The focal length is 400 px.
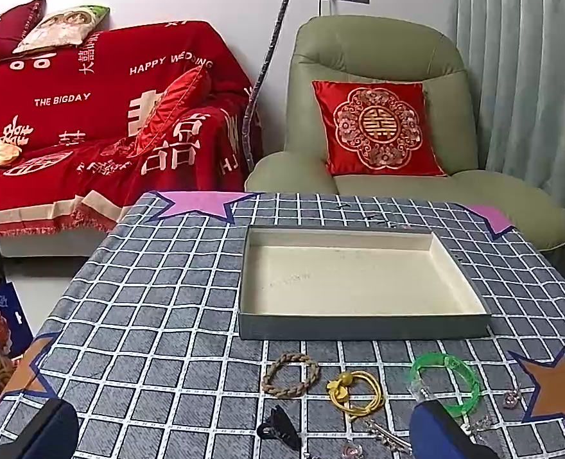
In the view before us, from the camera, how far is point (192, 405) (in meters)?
0.326

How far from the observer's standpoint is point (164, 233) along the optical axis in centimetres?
62.4

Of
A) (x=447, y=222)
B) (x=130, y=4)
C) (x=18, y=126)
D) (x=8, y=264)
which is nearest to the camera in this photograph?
(x=447, y=222)

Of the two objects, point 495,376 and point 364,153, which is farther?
point 364,153

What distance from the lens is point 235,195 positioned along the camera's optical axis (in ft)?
2.589

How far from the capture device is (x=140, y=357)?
14.72 inches

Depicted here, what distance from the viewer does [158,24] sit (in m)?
1.640

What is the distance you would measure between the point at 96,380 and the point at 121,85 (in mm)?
1629

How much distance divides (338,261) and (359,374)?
0.720ft

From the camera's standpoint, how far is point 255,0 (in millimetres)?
1756

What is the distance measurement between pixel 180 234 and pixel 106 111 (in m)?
1.318

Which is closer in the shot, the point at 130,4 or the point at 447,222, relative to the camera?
the point at 447,222

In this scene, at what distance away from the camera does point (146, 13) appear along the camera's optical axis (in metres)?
1.755

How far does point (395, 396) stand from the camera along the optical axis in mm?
343

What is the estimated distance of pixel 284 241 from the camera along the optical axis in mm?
589

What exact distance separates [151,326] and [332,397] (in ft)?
0.719

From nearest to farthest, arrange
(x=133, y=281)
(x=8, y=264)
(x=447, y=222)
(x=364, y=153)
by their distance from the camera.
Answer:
(x=133, y=281) < (x=447, y=222) < (x=364, y=153) < (x=8, y=264)

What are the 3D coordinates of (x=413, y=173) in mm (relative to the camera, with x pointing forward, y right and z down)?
(1286, 444, -199)

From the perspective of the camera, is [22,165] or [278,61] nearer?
[22,165]

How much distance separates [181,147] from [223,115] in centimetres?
22.7

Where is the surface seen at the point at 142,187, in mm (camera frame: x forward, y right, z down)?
(1168, -426, -139)

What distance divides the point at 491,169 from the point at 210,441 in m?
1.615

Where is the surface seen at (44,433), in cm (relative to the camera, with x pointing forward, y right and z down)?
(7.5, -5.9, 4.9)
